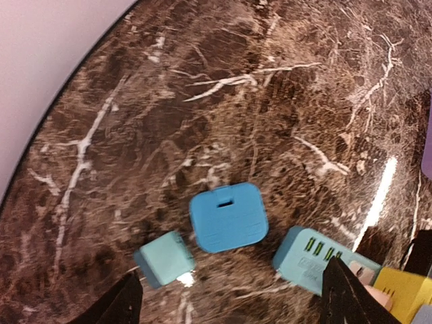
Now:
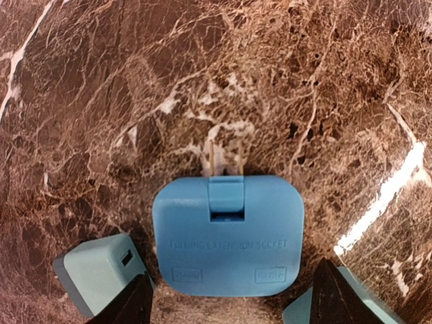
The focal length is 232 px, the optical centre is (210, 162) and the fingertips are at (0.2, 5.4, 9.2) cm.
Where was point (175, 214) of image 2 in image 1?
[202, 208]
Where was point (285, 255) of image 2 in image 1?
[257, 216]
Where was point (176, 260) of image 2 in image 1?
[207, 231]
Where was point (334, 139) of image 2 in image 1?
[269, 161]
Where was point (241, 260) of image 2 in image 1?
[237, 224]
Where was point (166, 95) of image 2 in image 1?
[185, 157]
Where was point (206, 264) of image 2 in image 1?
[221, 230]
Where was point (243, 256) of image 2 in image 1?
[237, 222]
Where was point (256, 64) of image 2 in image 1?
[224, 136]
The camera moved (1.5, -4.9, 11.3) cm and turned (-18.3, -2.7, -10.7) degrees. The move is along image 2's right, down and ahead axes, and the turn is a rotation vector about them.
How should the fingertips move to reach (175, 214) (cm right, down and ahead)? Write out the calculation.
Same point in image 1: (202, 208)
Lens distortion: small
Corrected for the turn = (202, 208) rotated by (18.3, 2.7, 10.7) degrees = (212, 132)
Shift in y = 132 - 214 = -82 px
Pixels from centre = 132 - 162 = -30 px
Depth = (focal length * move down - pixels from centre * move ahead) / shift = (232 * (-4.9) - (-30) * 11.3) / (-82) = (-1136.8 - (-339)) / (-82) = -797.8 / (-82) = 9.7 cm
Right of the camera = (x - centre x) * depth / focal length = (175 - 210) * 9.7 / 232 = -1.5 cm
Down from the camera = (y - centre y) * depth / focal length = (214 - 162) * 9.7 / 232 = 2.2 cm
From the fingertips = (right, down, depth) - fingertips = (-1.5, 2.2, 9.7) - (0.2, 5.4, 9.2) = (-1.7, -3.2, 0.5) cm
Is that point where the fingertips would close? no
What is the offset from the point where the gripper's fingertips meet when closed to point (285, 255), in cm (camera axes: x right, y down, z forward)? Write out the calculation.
Same point in image 1: (257, 216)
Lens distortion: noticeable, but triangulation still works here
Corrected for the turn = (257, 216) rotated by (18.3, 2.7, 10.7) degrees = (263, 150)
Shift in y = 150 - 255 = -105 px
Pixels from centre = 150 - 162 = -12 px
Depth = (focal length * move down - pixels from centre * move ahead) / shift = (232 * (-4.9) - (-12) * 11.3) / (-105) = (-1136.8 - (-135.6)) / (-105) = -1001.2 / (-105) = 9.5 cm
Right of the camera ~ 3.4 cm
Down from the camera ~ 4.2 cm
From the fingertips = (right, down, depth) - fingertips = (3.4, 4.2, 9.5) - (0.2, 5.4, 9.2) = (3.2, -1.2, 0.3) cm
Is that point where the fingertips would close? maybe
